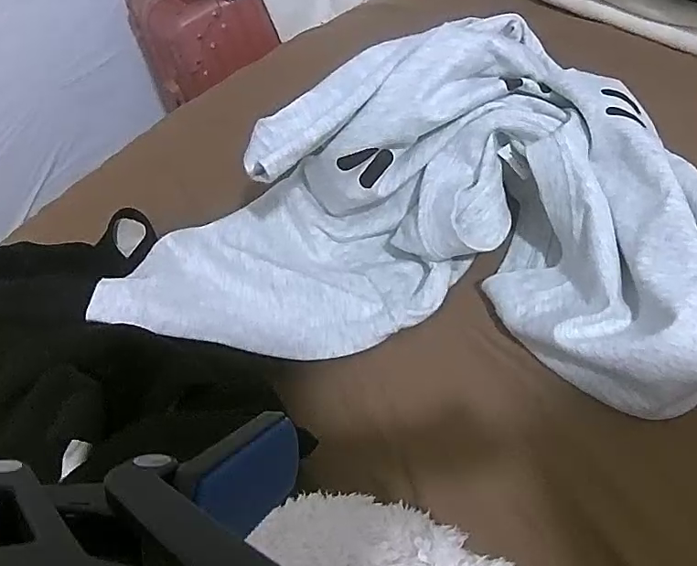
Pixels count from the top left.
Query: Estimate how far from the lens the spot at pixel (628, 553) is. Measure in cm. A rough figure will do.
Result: Roughly 30cm.
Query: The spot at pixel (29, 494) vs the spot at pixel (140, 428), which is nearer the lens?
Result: The spot at pixel (29, 494).
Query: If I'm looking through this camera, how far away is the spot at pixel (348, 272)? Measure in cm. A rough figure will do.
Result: Roughly 47cm.
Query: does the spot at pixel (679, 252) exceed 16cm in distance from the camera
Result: Yep.
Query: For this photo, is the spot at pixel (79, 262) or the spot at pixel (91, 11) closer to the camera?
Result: The spot at pixel (79, 262).
